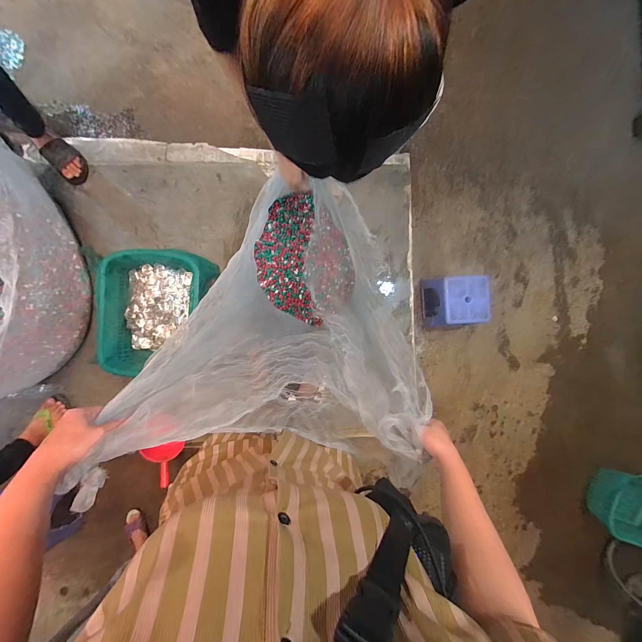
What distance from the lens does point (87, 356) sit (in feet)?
3.659

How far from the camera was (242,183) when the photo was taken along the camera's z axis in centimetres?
119.9

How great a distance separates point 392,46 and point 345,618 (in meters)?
0.377

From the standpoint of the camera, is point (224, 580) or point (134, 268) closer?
point (224, 580)

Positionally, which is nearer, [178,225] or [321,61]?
[321,61]

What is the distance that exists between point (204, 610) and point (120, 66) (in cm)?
195.6

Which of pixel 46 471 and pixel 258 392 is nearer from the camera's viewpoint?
pixel 46 471

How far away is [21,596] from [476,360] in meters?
1.646

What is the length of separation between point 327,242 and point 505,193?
1042mm

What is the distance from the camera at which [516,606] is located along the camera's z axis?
29.8 centimetres

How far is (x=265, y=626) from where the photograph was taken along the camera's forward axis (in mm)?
168

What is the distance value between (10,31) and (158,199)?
1.008m

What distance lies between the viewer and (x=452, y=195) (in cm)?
142.3

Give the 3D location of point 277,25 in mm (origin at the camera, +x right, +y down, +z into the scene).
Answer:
(-30, -204, 189)

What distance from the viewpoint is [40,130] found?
102.8cm

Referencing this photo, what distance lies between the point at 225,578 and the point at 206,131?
162.3cm

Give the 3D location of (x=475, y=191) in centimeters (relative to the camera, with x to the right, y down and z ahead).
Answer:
(82.1, -68.7, 145.4)

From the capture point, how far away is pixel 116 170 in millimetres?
1144

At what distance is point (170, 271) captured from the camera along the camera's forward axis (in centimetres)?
109.6

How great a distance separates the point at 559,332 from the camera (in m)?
1.568

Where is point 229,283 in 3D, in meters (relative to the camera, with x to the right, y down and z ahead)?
(-0.252, -0.105, 0.756)

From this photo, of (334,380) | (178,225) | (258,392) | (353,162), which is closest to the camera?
(353,162)

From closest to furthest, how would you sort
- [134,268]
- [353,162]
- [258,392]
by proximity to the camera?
[353,162] → [258,392] → [134,268]
